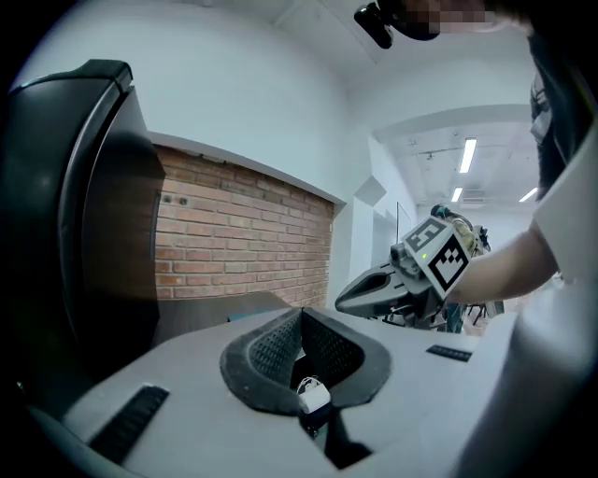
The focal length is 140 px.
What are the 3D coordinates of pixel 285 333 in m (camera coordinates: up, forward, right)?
(-0.061, 0.081, -0.009)

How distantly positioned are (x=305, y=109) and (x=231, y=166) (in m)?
0.672

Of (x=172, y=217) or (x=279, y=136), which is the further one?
(x=279, y=136)

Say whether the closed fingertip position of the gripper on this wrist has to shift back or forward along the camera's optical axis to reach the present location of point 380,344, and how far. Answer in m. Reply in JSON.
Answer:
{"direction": "back", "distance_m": 0.058}

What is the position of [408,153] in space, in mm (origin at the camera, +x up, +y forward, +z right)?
(1812, 2292, 2310)

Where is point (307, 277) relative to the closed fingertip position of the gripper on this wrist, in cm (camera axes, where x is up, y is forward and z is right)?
(-23.6, 90.7, 5.0)

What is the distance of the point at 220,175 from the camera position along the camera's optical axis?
61.1 centimetres

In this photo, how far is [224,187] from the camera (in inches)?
24.77

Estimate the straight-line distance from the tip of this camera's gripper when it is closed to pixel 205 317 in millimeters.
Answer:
540

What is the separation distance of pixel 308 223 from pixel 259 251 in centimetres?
42.0

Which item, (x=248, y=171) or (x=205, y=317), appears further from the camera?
(x=248, y=171)

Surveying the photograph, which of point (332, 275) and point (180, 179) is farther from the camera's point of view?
point (332, 275)

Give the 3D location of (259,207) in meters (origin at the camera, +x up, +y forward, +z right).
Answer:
(0.172, 0.759, -0.226)

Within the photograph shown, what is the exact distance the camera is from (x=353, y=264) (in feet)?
3.603

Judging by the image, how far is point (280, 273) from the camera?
0.861m

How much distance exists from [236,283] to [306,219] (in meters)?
0.614

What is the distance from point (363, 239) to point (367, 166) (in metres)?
0.619

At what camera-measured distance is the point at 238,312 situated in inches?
20.55

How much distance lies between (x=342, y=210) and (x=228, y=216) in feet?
2.841

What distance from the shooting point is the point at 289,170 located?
2.363 feet

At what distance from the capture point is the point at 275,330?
0.240 feet

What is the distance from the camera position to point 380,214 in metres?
1.661

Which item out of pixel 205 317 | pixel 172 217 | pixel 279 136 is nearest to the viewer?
pixel 205 317

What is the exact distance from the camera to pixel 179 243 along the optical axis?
0.506m

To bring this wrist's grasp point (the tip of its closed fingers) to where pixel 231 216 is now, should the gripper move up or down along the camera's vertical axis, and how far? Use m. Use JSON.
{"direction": "up", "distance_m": 0.166}

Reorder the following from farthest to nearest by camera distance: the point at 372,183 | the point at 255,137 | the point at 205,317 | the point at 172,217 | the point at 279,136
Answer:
1. the point at 372,183
2. the point at 279,136
3. the point at 255,137
4. the point at 172,217
5. the point at 205,317

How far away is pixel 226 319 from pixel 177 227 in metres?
0.439
